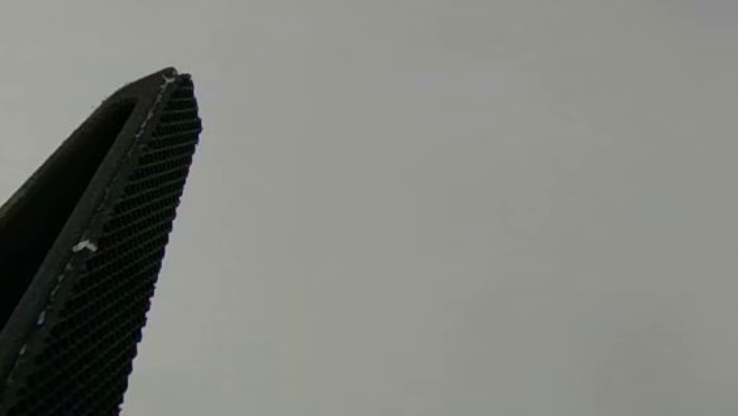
Prompt: Say the depth of pixel x=491, y=294.
A. 0.514 meters
B. 0.275 meters
C. 0.079 meters
D. 0.147 meters
Response: B. 0.275 meters

Prompt: the depth at pixel x=544, y=181?
A. 0.680 meters
B. 0.313 meters
Response: B. 0.313 meters

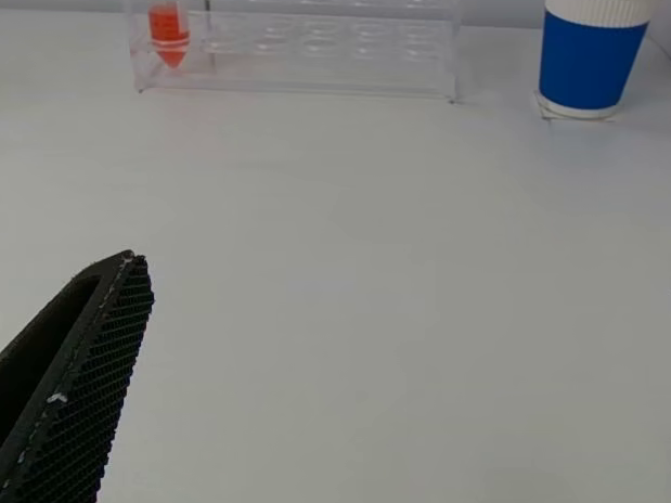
Prompt: Say the depth of pixel x=165, y=112.
A. 0.503 meters
B. 0.706 meters
Response: A. 0.503 meters

Prompt: the depth at pixel x=553, y=396?
A. 0.139 meters
B. 0.286 meters
Response: B. 0.286 meters

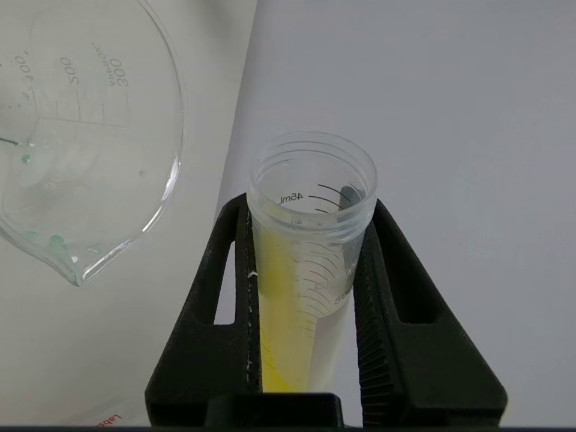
Prompt: Say the depth of pixel x=228, y=80.
A. 0.373 meters
B. 0.707 meters
Response: A. 0.373 meters

Prompt: the depth at pixel x=251, y=39?
A. 0.247 meters
B. 0.412 meters
Response: B. 0.412 meters

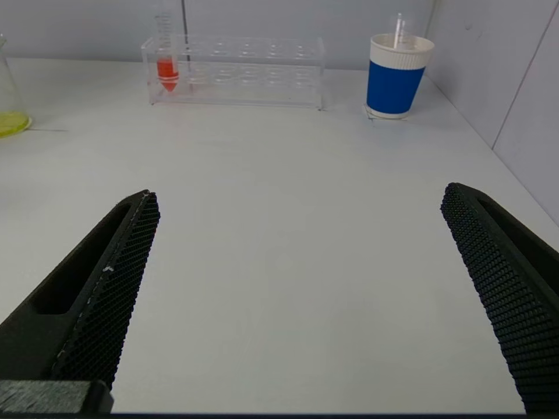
Prompt: Say the depth of pixel x=209, y=38.
A. 0.317 meters
B. 0.647 meters
Response: B. 0.647 meters

Prompt: the depth at pixel x=419, y=344?
A. 0.048 meters
B. 0.083 meters
C. 0.241 meters
D. 0.141 meters
Response: C. 0.241 meters

